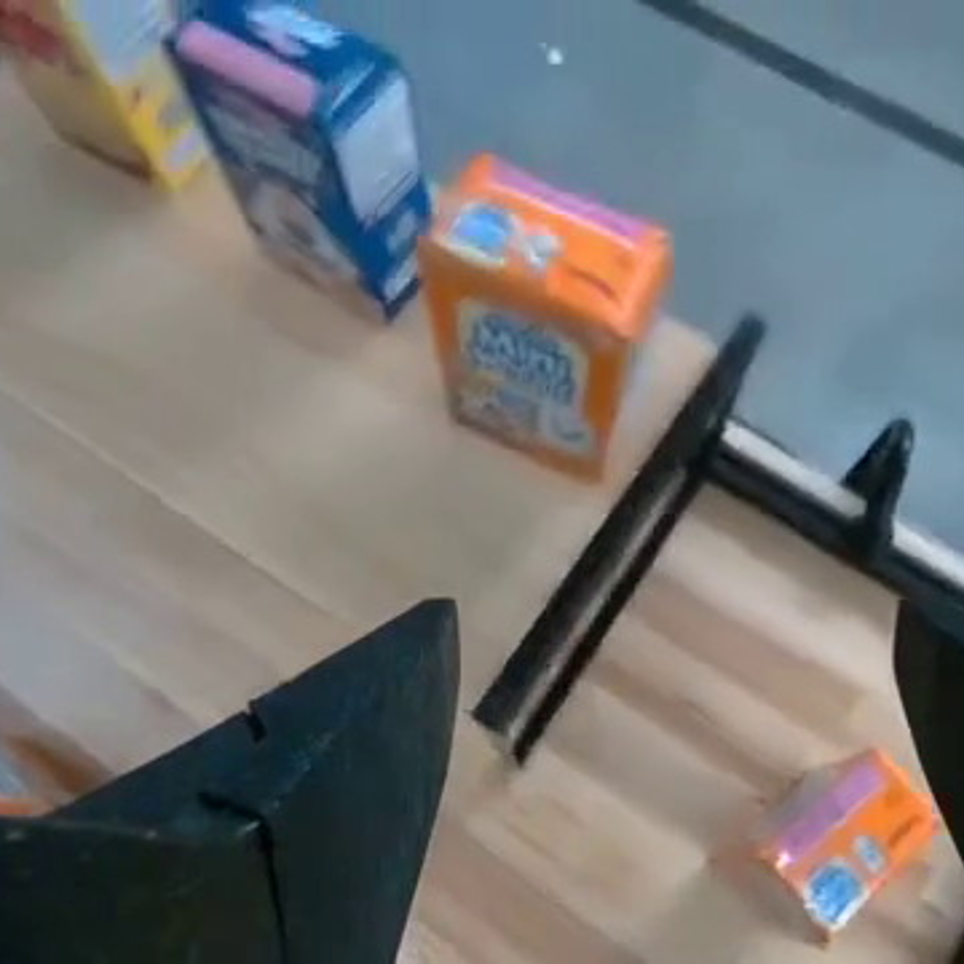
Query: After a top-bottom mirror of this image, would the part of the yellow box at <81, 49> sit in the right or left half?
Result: Left.
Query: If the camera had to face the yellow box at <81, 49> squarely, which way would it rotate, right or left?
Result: Left.
